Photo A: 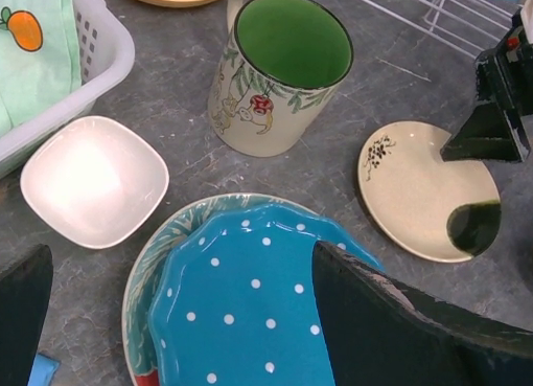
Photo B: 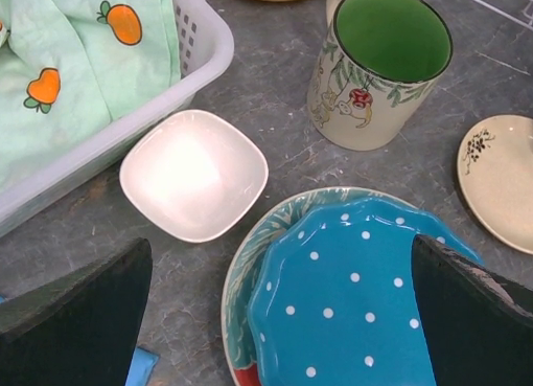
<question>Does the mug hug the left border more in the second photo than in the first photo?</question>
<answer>No.</answer>
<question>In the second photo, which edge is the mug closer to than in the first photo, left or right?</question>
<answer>Right.</answer>
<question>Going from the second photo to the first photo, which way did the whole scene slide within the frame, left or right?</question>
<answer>Left.</answer>
